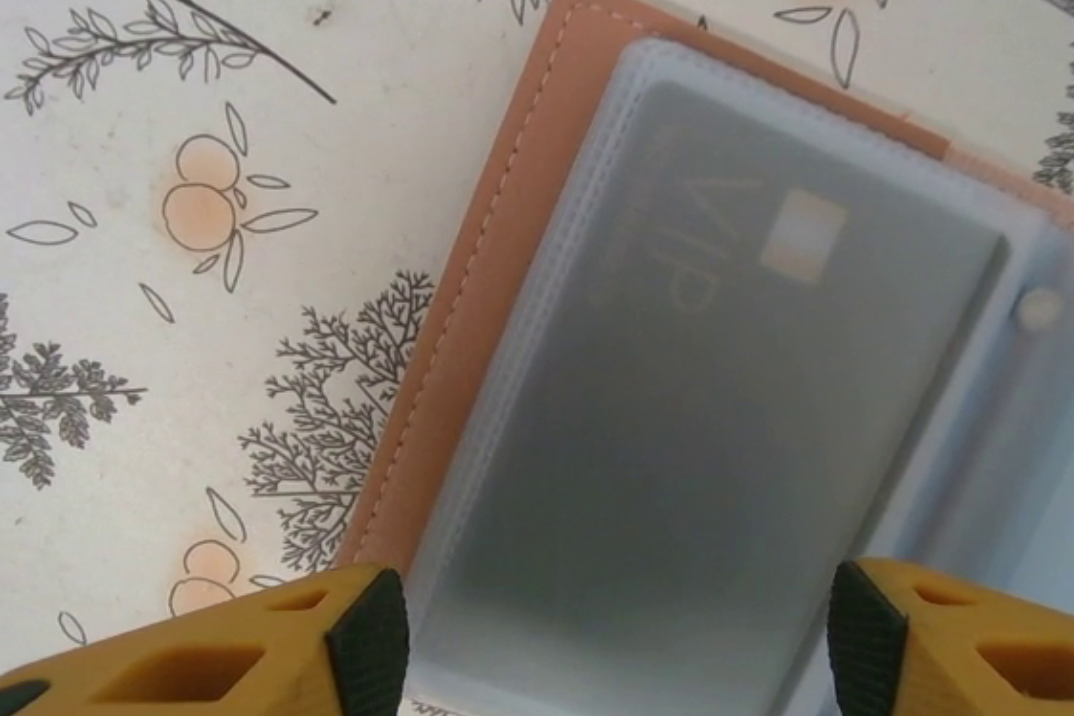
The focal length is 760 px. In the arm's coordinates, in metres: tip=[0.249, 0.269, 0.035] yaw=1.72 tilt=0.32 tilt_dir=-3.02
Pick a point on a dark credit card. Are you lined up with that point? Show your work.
Dark credit card: pixel (728, 441)
Spot straight below the gripper: (618, 553)
Gap right in the image ~ 0.015 m
Gap up in the image ~ 0.016 m
Image right, in the arm's axes = (cos(yaw), sin(yaw)) = (cos(1.72), sin(1.72)) = (-0.149, 0.989)
Image up, in the arm's axes = (-sin(yaw), cos(yaw)) = (-0.989, -0.149)
Move = gap right * image right + gap up * image up = 0.015 * (-0.149, 0.989) + 0.016 * (-0.989, -0.149) = (-0.018, 0.012) m
Goal = tip + move = (0.249, 0.269) + (-0.018, 0.012) = (0.231, 0.281) m
Length of the move = sqrt((-0.018)**2 + 0.012**2) = 0.022 m
Lined up (within 0.02 m)? 0.022 >= 0.02, so no
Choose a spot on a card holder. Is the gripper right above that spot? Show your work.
Card holder: pixel (468, 326)
Spot straight below the gripper: (618, 553)
Gap right in the image ~ -0.022 m
Gap up in the image ~ 0.032 m
Image right, in the arm's axes = (cos(yaw), sin(yaw)) = (cos(1.72), sin(1.72)) = (-0.149, 0.989)
Image up, in the arm's axes = (-sin(yaw), cos(yaw)) = (-0.989, -0.149)
Move = gap right * image right + gap up * image up = -0.022 * (-0.149, 0.989) + 0.032 * (-0.989, -0.149) = (-0.028, -0.027) m
Goal = tip + move = (0.249, 0.269) + (-0.028, -0.027) = (0.221, 0.242) m
Length of the move = sqrt((-0.028)**2 + (-0.027)**2) = 0.039 m
Lined up (within 0.02 m)? 0.039 >= 0.02, so no
